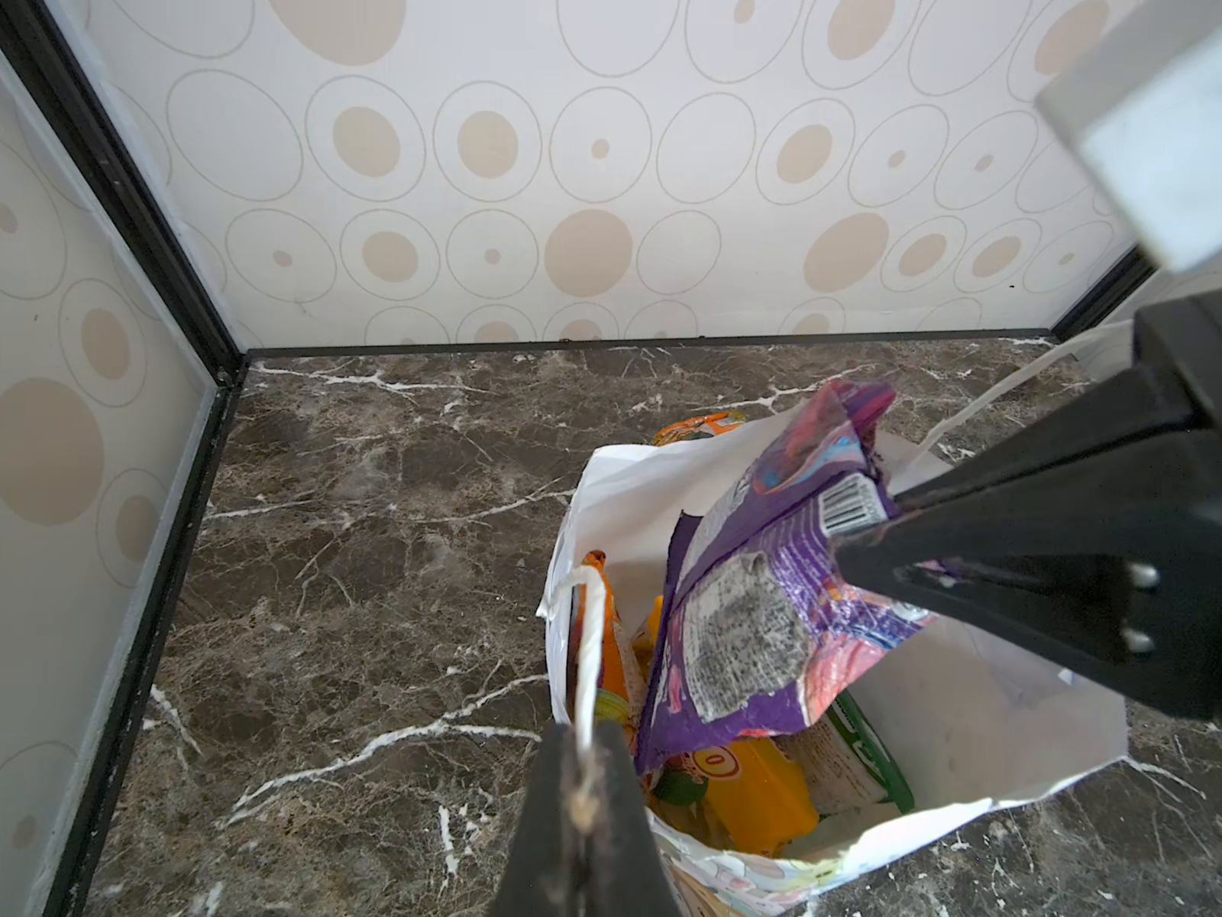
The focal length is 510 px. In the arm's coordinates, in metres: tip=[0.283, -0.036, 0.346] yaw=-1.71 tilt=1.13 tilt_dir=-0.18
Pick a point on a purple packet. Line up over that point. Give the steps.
Purple packet: pixel (772, 635)
Where the gripper would land: (538, 850)
Gap right in the picture ≈ 0.071 m
Gap up in the picture ≈ 0.043 m
Picture right, in the arm's axes = (cos(yaw), sin(yaw)) = (cos(-1.71), sin(-1.71)) = (-0.139, -0.990)
Picture up, in the arm's axes = (-sin(yaw), cos(yaw)) = (0.990, -0.139)
Move = gap right × picture right + gap up × picture up = 0.071 × (-0.139, -0.990) + 0.043 × (0.990, -0.139) = (0.033, -0.076) m
Goal = tip + move = (0.283, -0.036) + (0.033, -0.076) = (0.316, -0.112) m
Distance to move = √(0.033² + (-0.076)²) = 0.083 m
Lined up already (within 0.02 m)? 0.083 ≥ 0.02, so no
